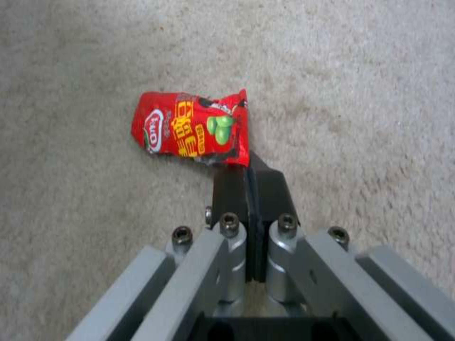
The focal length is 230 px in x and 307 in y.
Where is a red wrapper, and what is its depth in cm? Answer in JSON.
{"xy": [184, 124], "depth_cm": 13.1}
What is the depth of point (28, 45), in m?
0.171
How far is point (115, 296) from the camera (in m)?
0.065
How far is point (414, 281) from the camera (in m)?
0.067
